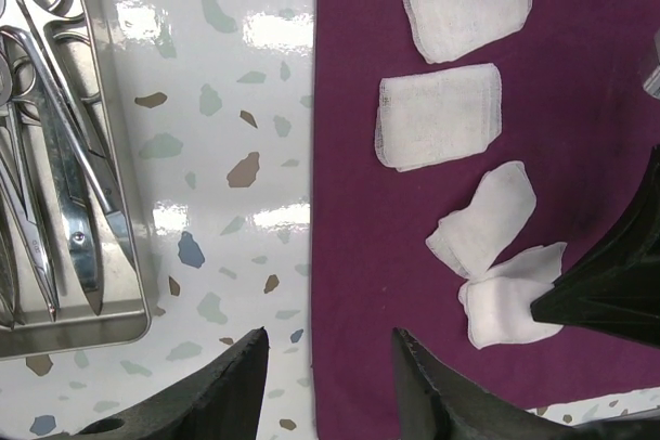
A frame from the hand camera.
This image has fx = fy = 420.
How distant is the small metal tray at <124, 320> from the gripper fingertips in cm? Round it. 14
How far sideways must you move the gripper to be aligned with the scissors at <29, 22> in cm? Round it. 12 to the left
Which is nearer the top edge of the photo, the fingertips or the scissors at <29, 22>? the scissors at <29, 22>
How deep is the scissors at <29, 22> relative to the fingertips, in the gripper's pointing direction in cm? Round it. 11
